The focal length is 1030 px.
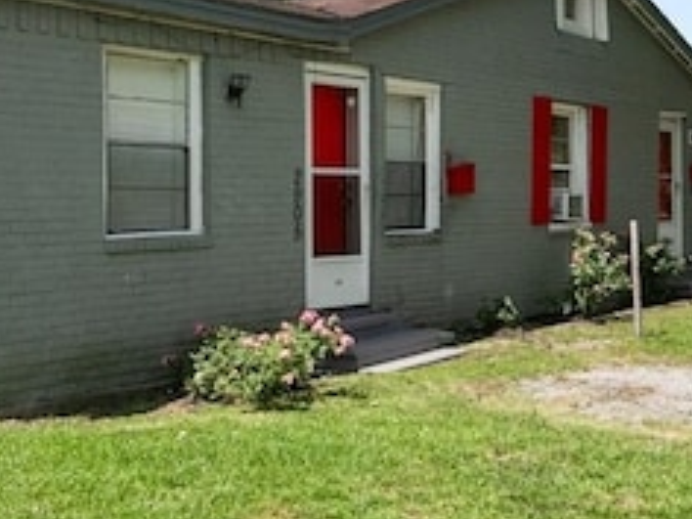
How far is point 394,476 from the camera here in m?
5.15

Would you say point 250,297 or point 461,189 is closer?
point 250,297

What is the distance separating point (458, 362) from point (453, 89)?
10.3 feet

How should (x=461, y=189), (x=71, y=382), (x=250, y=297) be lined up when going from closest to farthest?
(x=71, y=382) → (x=250, y=297) → (x=461, y=189)

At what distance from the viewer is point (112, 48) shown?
723 cm

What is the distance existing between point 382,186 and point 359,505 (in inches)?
212

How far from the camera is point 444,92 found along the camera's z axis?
1047cm

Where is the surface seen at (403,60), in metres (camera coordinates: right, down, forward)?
(0.54, -1.94, 9.92)

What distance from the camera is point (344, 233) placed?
964cm

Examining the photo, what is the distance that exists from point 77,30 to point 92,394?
8.34ft

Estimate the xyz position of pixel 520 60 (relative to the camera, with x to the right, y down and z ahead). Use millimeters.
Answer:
(1941, -2254, 11568)

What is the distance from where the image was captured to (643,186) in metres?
13.9

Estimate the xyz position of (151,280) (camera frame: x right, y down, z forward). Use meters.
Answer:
(-1.45, 0.14, 7.52)

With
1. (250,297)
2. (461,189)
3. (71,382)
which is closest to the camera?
(71,382)

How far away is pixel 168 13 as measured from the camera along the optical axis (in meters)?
7.34

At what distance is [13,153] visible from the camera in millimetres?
6640

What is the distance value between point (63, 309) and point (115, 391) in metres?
0.76

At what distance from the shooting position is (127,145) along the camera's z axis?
7507mm

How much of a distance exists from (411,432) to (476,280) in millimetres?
5032

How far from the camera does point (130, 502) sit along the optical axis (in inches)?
186

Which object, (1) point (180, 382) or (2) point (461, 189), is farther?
(2) point (461, 189)

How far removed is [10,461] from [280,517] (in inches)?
68.7
